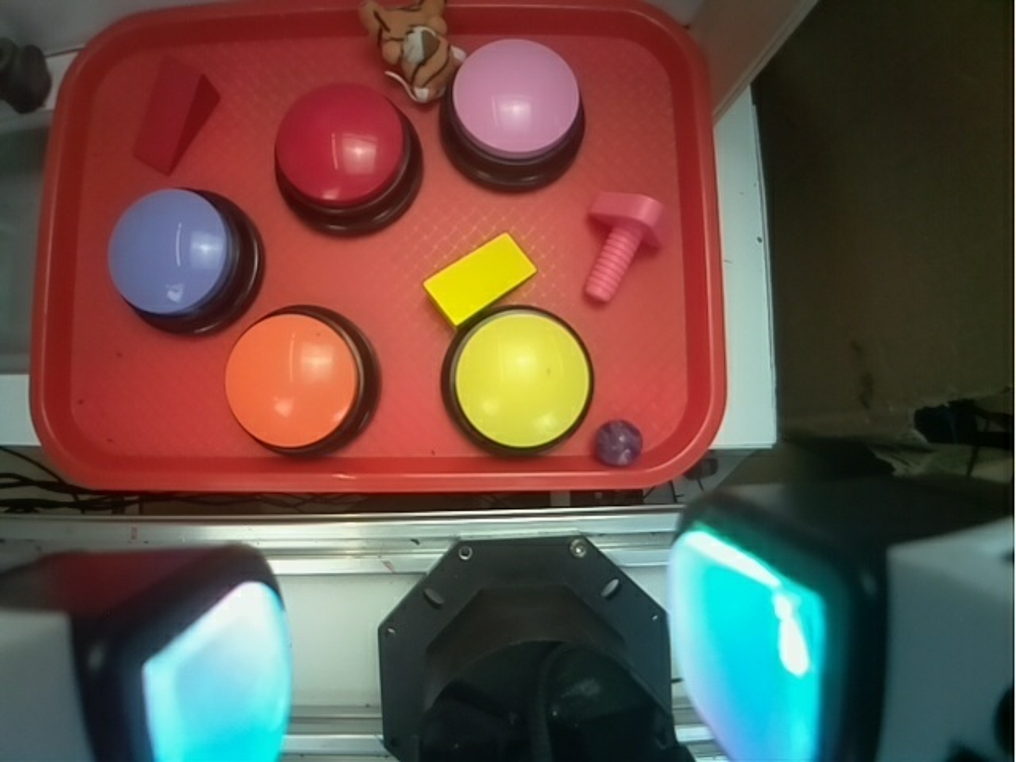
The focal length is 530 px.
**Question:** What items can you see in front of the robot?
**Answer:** Tray, push buttons, blocks, toy bolt, toy tiger, marble-like ball

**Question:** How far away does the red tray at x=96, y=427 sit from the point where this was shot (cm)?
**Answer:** 30.0cm.

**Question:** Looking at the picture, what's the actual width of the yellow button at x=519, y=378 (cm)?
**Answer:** 7.7cm.

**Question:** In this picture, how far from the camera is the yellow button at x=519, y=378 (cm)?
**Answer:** 27.9cm.

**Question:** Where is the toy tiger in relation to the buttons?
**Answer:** The toy tiger is next to the pink button.

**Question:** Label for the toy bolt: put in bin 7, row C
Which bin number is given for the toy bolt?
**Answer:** Bin 7

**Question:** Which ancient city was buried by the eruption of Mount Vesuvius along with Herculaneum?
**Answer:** Pompeii

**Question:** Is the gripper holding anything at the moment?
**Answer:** No, nothing

